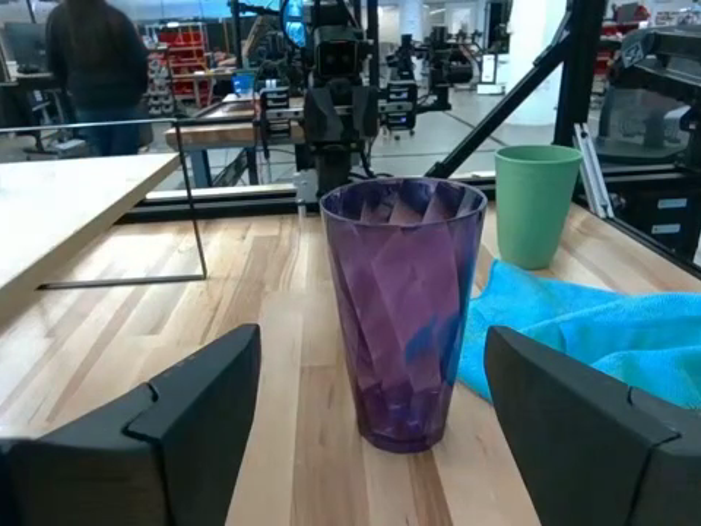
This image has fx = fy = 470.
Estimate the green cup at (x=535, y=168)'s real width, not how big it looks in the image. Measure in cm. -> 7.1 cm
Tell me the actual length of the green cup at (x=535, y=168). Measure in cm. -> I'd say 13.6 cm.
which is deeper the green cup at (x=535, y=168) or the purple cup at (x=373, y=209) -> The green cup is further away.
